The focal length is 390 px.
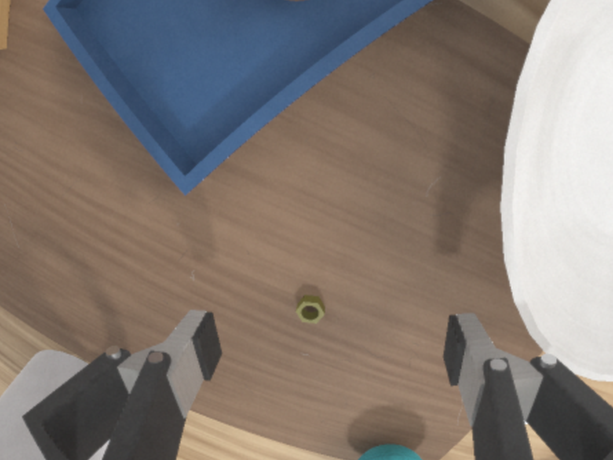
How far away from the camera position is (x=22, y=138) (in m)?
0.137

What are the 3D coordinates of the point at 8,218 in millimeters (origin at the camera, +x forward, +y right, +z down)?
(154, -146, -4)

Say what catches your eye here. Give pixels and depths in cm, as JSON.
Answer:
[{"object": "tray", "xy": [237, 39], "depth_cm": 11.2}, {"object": "nut", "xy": [310, 316], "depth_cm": 15.1}]

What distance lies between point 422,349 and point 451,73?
11.1 centimetres

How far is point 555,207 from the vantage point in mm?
116

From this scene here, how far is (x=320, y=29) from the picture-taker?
10.9cm

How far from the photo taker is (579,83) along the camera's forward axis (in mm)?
102

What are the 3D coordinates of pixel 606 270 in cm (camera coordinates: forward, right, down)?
(12.2, 11.7, 1.8)

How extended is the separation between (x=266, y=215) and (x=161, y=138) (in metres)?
0.045

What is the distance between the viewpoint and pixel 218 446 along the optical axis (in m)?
0.202

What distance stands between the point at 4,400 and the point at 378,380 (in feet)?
0.626

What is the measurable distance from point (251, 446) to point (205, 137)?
168mm

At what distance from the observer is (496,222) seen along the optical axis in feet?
0.428

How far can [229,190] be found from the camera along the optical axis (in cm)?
13.6

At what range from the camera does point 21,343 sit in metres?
0.190
